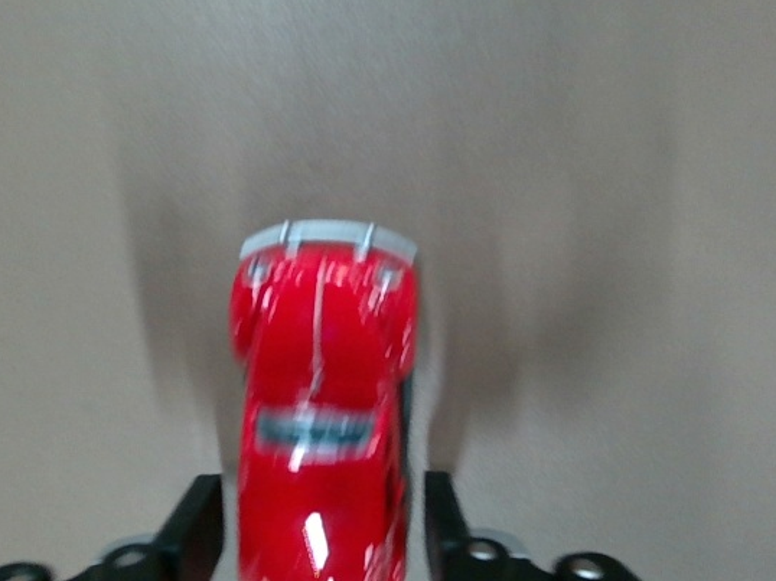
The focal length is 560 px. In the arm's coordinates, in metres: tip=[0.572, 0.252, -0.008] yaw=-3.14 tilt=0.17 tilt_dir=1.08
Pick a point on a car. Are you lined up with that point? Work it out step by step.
Car: pixel (322, 571)
Where the gripper would land: (324, 500)
Error right in the picture ~ 0.006 m
Error up in the picture ~ 0.010 m, after correcting for the viewing angle (in raw pixels, the point is below the landing spot)
Picture right, in the arm's axes = (cos(yaw), sin(yaw)) = (cos(-3.14), sin(-3.14)) = (-1.000, -0.002)
Picture up, in the arm's axes = (-sin(yaw), cos(yaw)) = (0.002, -1.000)
Move = error right * picture right + error up * picture up = 0.006 * (-1.000, -0.002) + 0.010 * (0.002, -1.000) = (-0.006, -0.010) m
Goal = tip + move = (0.572, 0.252) + (-0.006, -0.010) = (0.566, 0.242) m
Distance to move = sqrt((-0.006)**2 + (-0.010)**2) = 0.012 m
Lined up (within 0.02 m)? 0.012 < 0.02, so yes
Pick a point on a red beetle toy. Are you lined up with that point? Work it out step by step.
Red beetle toy: pixel (322, 441)
Where the gripper would land: (324, 500)
Error right in the picture ~ 0.006 m
Error up in the picture ~ 0.038 m
Picture right, in the arm's axes = (cos(yaw), sin(yaw)) = (cos(-3.14), sin(-3.14)) = (-1.000, -0.002)
Picture up, in the arm's axes = (-sin(yaw), cos(yaw)) = (0.002, -1.000)
Move = error right * picture right + error up * picture up = 0.006 * (-1.000, -0.002) + 0.038 * (0.002, -1.000) = (-0.006, -0.038) m
Goal = tip + move = (0.572, 0.252) + (-0.006, -0.038) = (0.566, 0.214) m
Distance to move = sqrt((-0.006)**2 + (-0.038)**2) = 0.038 m
Lined up (within 0.02 m)? 0.038 >= 0.02, so no
